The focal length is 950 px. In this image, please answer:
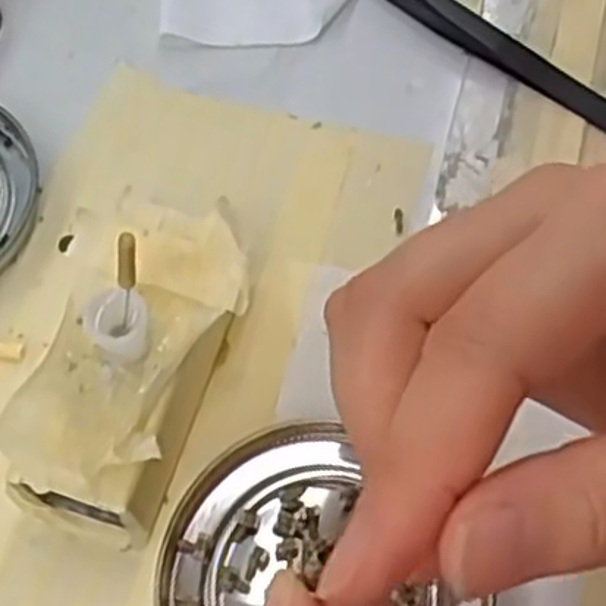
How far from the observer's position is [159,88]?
0.307m

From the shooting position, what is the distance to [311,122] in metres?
0.303

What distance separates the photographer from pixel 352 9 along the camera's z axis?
1.058 ft

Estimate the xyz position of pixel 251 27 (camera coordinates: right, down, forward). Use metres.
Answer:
(-0.018, -0.095, 0.319)

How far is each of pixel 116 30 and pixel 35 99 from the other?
0.037 metres

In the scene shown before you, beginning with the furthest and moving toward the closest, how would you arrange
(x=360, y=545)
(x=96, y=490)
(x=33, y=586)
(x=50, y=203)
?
(x=50, y=203) > (x=33, y=586) > (x=96, y=490) > (x=360, y=545)

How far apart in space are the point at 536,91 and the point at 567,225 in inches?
6.04

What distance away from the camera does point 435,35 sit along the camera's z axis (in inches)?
12.45

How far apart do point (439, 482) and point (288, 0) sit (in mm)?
223

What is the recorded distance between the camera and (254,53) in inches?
12.42

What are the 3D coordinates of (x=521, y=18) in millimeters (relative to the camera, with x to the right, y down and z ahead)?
(76, -99, 321)

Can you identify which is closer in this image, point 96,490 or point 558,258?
point 558,258

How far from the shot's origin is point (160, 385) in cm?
23.0

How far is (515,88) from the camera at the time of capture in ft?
0.997

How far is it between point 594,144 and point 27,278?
0.180 metres

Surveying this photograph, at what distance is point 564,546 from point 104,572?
13.5 cm

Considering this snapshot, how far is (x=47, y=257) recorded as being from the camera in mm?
283

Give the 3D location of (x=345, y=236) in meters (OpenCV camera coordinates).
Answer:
(0.013, -0.020, 0.285)

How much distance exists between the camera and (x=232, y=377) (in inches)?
10.47

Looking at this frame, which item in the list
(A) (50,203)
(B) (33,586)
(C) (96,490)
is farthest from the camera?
(A) (50,203)

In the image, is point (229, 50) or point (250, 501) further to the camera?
point (229, 50)

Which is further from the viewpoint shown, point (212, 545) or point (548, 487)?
point (212, 545)
